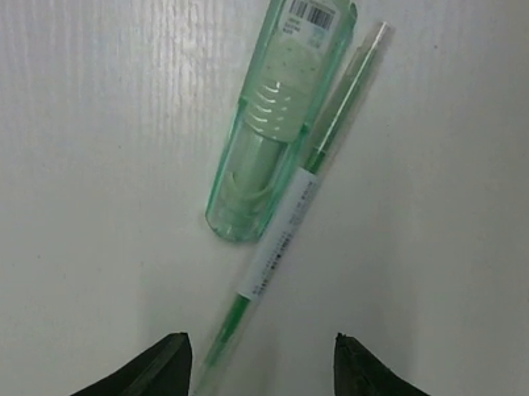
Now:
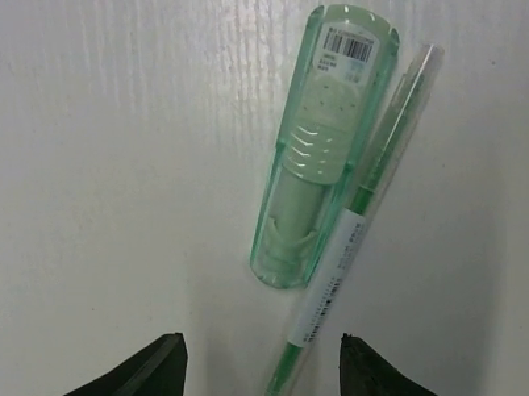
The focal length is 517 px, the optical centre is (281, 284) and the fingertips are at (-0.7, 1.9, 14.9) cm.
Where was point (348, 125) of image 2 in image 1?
[307, 87]
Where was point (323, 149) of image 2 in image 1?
[282, 107]
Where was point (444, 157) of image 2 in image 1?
[388, 128]
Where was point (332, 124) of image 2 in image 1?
[292, 85]
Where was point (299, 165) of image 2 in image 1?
[260, 120]
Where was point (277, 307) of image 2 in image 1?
[228, 259]
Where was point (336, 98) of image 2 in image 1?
[298, 60]
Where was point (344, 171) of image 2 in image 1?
[300, 131]
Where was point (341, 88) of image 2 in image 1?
[303, 52]
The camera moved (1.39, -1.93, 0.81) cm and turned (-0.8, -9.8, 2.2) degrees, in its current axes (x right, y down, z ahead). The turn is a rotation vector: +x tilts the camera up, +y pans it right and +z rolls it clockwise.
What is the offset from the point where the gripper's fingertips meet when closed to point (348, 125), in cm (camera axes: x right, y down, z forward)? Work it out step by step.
Same point in image 1: (307, 87)
Lens distortion: small
Corrected for the turn = (307, 87) rotated by (0.8, 9.8, -2.2) degrees = (390, 72)
Disparity in y = 72 − 125 = -53 px
Pixels from centre = 72 − 284 = -212 px
Depth = (focal length × move down − pixels from centre × move ahead) ÷ disparity = (517 × (-1.93) − (-212) × 0.81) ÷ (-53) = (-997.81 − (-171.72)) ÷ (-53) = -826.09 ÷ (-53) = 15.6 cm
Right of the camera = (x − centre x) × depth ÷ focal length = (348 − 281) × 15.6 ÷ 517 = 2.0 cm
Down from the camera = (y − centre y) × depth ÷ focal length = (125 − 284) × 15.6 ÷ 517 = -4.8 cm
Offset = (right, down, depth) − fingertips = (2.0, -4.8, 15.6) − (-0.7, 1.9, 14.9) = (2.7, -6.7, 0.7) cm
Between the fingers? no
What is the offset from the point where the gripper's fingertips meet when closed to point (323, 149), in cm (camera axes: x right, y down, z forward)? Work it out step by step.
Same point in image 1: (282, 107)
Lens distortion: small
Corrected for the turn = (282, 107) rotated by (0.8, 9.8, -2.2) degrees = (364, 95)
Disparity in y = 95 − 149 = -54 px
Pixels from centre = 95 − 284 = -189 px
Depth = (focal length × move down − pixels from centre × move ahead) ÷ disparity = (517 × (-1.93) − (-189) × 0.81) ÷ (-54) = (-997.81 − (-153.09)) ÷ (-54) = -844.72 ÷ (-54) = 15.6 cm
Right of the camera = (x − centre x) × depth ÷ focal length = (323 − 281) × 15.6 ÷ 517 = 1.3 cm
Down from the camera = (y − centre y) × depth ÷ focal length = (149 − 284) × 15.6 ÷ 517 = -4.1 cm
Offset = (right, down, depth) − fingertips = (1.3, -4.1, 15.6) − (-0.7, 1.9, 14.9) = (2.0, -6.0, 0.7) cm
Between the fingers? no
